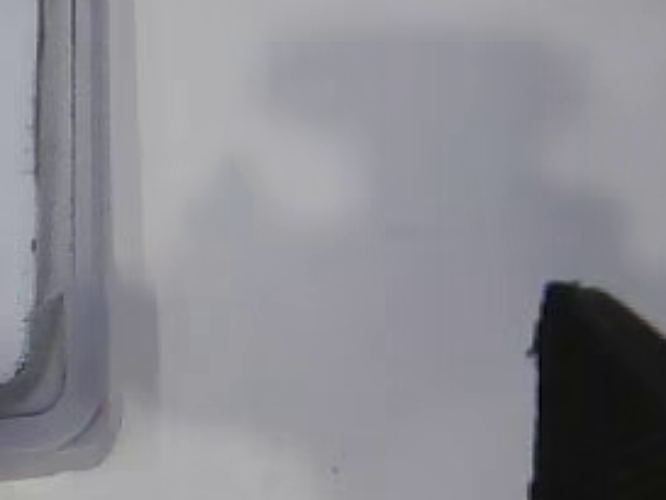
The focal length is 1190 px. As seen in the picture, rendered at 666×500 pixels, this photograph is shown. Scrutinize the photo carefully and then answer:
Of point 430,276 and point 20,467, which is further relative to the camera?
point 430,276

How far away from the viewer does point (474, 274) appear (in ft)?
1.171

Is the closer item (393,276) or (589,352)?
(589,352)

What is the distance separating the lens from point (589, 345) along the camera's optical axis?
0.355 ft

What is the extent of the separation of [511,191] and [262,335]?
0.302 ft

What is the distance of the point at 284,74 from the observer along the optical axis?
38.8 centimetres

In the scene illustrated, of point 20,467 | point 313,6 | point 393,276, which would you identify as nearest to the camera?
point 20,467

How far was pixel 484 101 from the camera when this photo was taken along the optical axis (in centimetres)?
39.1

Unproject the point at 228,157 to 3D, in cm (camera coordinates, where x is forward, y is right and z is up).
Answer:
(36.9, -3.2, 2.9)

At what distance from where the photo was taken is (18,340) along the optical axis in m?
0.321

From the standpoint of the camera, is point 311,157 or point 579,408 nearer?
point 579,408

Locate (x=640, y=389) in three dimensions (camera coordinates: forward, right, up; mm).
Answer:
(100, 24, -11)

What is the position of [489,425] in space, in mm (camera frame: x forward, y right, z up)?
(333, 41, -46)

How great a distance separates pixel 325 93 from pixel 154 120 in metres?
0.056

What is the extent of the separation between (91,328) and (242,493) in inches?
2.31

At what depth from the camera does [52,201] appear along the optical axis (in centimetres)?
34.3

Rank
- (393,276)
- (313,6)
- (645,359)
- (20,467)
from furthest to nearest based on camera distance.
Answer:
(313,6) > (393,276) > (20,467) > (645,359)

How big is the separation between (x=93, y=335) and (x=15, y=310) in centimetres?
2.4

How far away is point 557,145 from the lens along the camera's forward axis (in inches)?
15.13

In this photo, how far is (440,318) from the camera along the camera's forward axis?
34.8 cm

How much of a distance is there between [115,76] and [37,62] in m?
0.025

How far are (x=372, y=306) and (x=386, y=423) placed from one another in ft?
0.114

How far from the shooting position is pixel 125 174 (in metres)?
0.361
